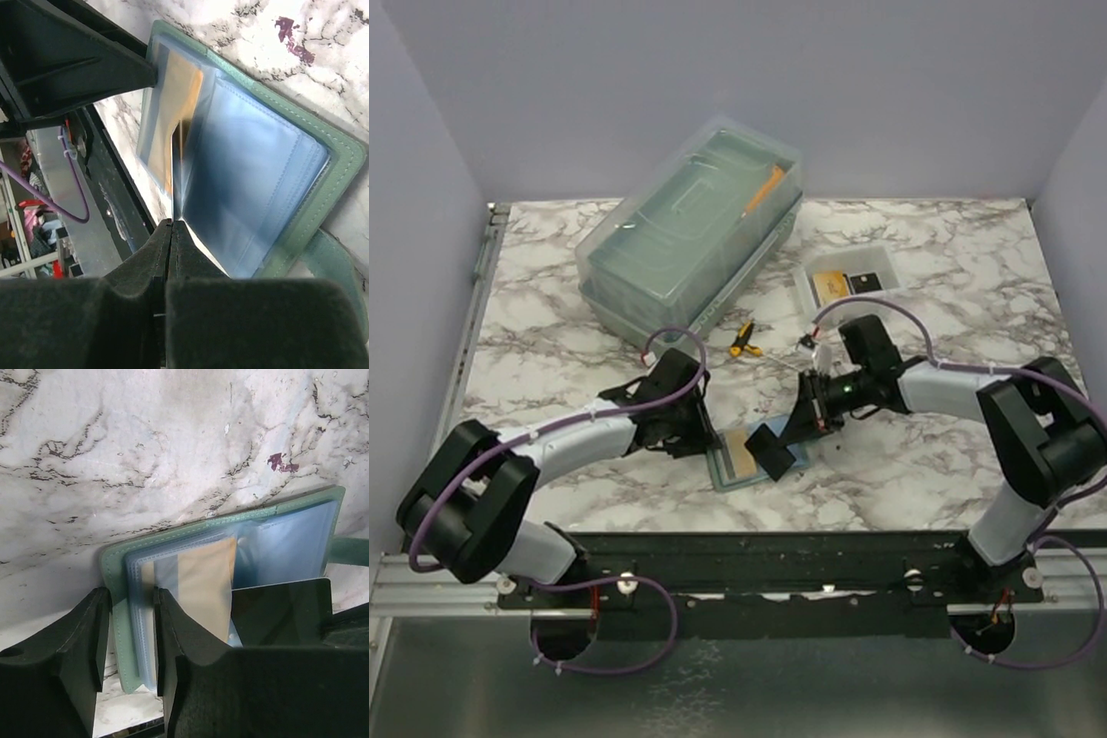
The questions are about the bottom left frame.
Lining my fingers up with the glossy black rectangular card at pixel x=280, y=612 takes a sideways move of 85 mm right.
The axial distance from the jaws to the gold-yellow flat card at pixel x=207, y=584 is 12 mm.
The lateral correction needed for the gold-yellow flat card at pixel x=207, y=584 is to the right.
